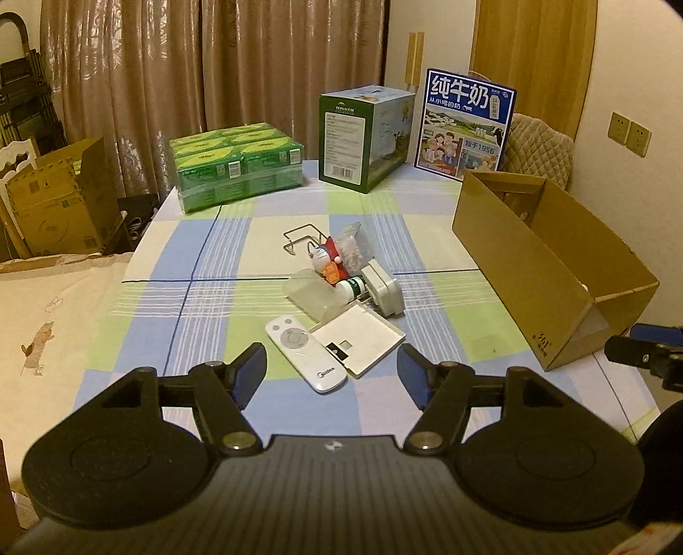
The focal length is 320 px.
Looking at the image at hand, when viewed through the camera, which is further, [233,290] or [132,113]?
[132,113]

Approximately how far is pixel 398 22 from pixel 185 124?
3.799 ft

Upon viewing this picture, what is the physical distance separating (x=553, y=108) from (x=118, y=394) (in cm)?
117.4

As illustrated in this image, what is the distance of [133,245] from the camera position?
1.28 metres

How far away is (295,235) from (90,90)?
1620 mm

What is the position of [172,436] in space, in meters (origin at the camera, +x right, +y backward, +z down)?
(-0.035, -0.056, 0.036)

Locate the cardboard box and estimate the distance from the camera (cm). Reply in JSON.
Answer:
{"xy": [555, 272], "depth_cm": 31.8}

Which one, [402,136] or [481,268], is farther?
[402,136]

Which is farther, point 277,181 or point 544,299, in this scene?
point 277,181

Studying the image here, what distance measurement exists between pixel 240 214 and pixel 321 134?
0.815 feet

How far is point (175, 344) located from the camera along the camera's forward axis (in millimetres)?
360

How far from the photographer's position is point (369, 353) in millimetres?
369

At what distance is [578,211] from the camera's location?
0.46 meters

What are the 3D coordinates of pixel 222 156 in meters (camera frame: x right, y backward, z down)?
(-0.222, -0.583, -0.232)

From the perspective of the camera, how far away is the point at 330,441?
6.1cm

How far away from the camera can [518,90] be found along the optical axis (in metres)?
0.71

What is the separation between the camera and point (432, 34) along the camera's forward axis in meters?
0.83

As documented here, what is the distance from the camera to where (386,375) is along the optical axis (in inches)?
13.62
